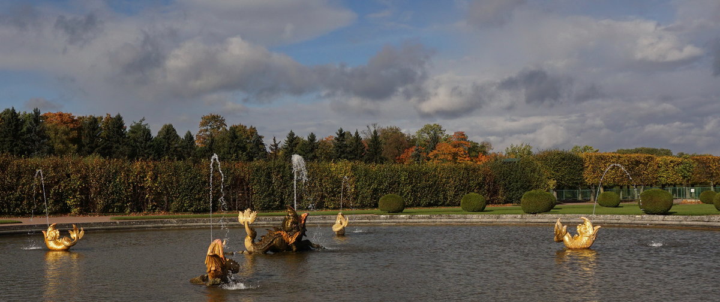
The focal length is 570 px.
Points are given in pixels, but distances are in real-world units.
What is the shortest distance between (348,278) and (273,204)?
3028 centimetres

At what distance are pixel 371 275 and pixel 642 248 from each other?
9.94 meters

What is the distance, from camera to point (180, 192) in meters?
41.1

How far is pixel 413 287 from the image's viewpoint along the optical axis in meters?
12.5

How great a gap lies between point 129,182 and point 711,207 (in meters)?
40.5

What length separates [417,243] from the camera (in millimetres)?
21016

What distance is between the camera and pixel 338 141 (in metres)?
79.6

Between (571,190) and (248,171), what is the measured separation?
42.7 metres

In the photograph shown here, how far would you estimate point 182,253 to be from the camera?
18.5 meters

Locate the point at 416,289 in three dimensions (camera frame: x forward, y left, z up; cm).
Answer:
(1232, -121, -301)

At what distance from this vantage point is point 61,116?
7300 centimetres

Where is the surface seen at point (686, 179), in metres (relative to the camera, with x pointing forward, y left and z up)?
(76.44, -43.86, -3.83)

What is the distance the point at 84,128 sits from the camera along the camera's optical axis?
70938 mm

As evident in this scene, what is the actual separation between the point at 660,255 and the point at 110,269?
15.7 metres

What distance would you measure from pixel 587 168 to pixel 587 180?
5.69 ft

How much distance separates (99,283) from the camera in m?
13.2

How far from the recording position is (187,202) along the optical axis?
4091 centimetres

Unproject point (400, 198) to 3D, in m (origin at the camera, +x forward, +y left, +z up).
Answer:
(37.75, -2.69, -3.16)

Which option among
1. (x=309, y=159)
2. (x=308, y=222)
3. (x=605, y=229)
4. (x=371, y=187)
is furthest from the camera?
(x=309, y=159)

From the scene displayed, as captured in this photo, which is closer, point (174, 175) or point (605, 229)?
point (605, 229)

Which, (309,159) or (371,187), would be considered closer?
(371,187)

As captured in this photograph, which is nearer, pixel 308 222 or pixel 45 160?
pixel 308 222

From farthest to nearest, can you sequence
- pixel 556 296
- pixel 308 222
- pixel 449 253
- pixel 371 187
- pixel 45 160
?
pixel 371 187, pixel 45 160, pixel 308 222, pixel 449 253, pixel 556 296
